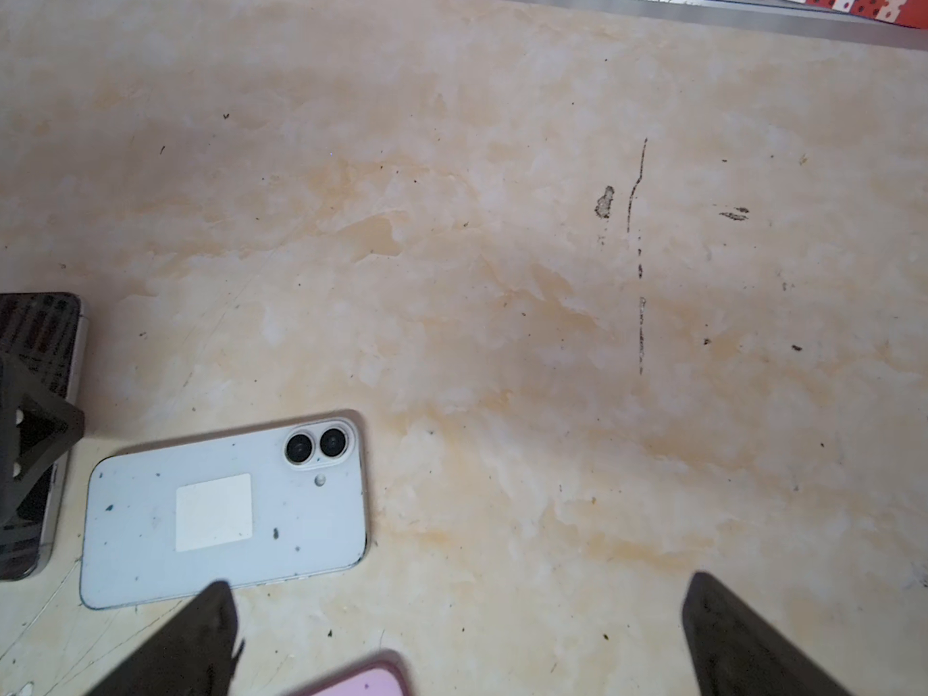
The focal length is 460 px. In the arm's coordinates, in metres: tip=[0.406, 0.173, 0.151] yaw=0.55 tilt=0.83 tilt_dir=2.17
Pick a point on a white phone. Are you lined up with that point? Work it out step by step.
White phone: at (225, 509)
Where the gripper would land if it went straight down: (464, 566)
Error right in the image ≈ -0.122 m
Error up in the image ≈ 0.025 m
Image right, in the arm's axes = (cos(yaw), sin(yaw)) = (cos(0.55), sin(0.55)) = (0.853, 0.523)
Image up, in the arm's axes = (-sin(yaw), cos(yaw)) = (-0.523, 0.853)
Move = error right × image right + error up × image up = -0.122 × (0.853, 0.523) + 0.025 × (-0.523, 0.853) = (-0.117, -0.042) m
Goal = tip + move = (0.406, 0.173) + (-0.117, -0.042) = (0.289, 0.131) m
Distance to move = √((-0.117)² + (-0.042)²) = 0.124 m
Lined up (within 0.02 m)? 0.124 ≥ 0.02, so no
